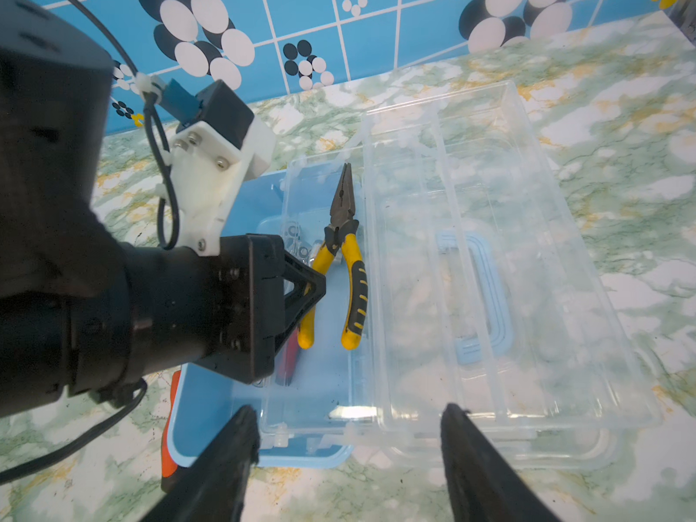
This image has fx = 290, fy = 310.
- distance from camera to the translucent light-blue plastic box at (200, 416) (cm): 26.1
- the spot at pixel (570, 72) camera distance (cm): 39.0
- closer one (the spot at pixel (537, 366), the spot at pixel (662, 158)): spot at pixel (537, 366)
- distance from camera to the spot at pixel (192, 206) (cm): 16.4
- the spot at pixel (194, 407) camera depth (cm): 25.5
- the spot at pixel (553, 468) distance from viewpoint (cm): 22.7
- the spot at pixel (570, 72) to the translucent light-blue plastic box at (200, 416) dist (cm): 58.4
